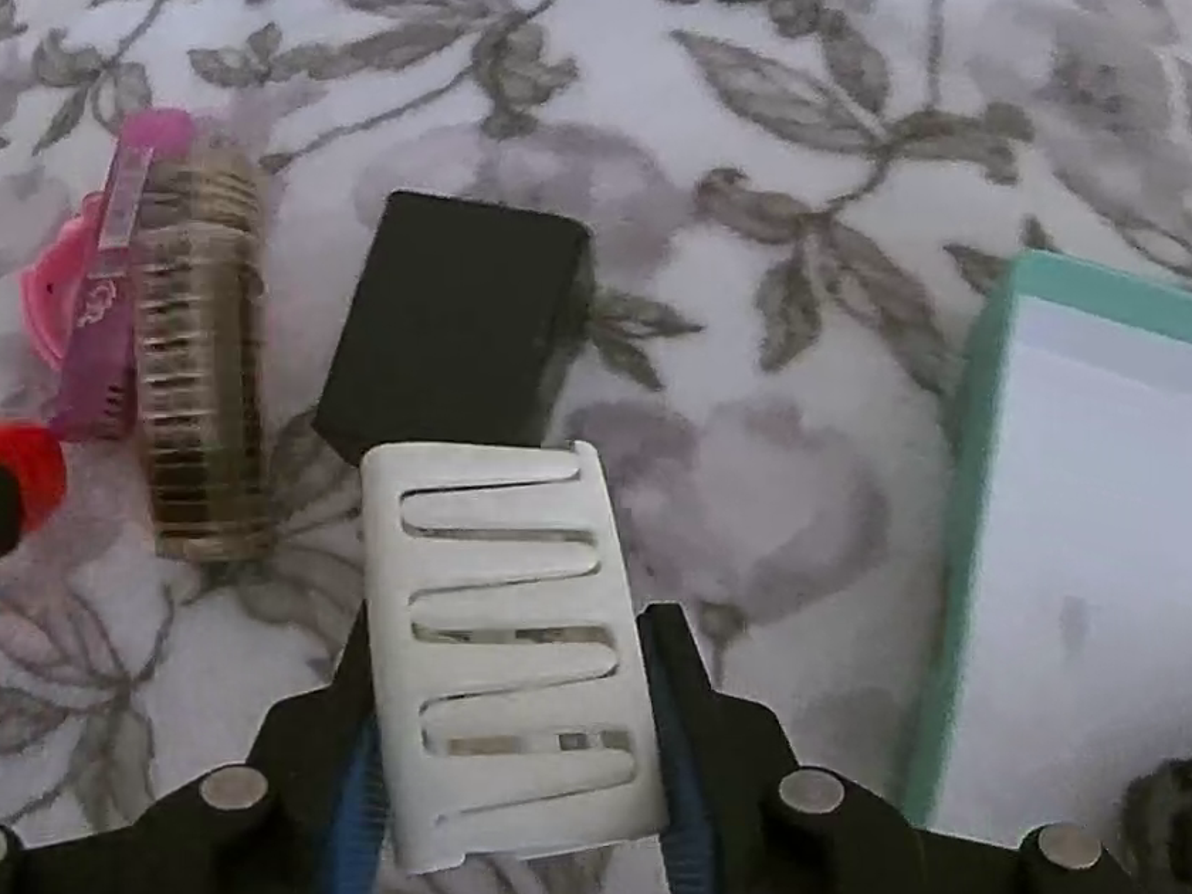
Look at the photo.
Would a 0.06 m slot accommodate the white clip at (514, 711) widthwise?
yes
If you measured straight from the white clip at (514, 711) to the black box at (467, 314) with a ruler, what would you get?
approx. 0.086 m
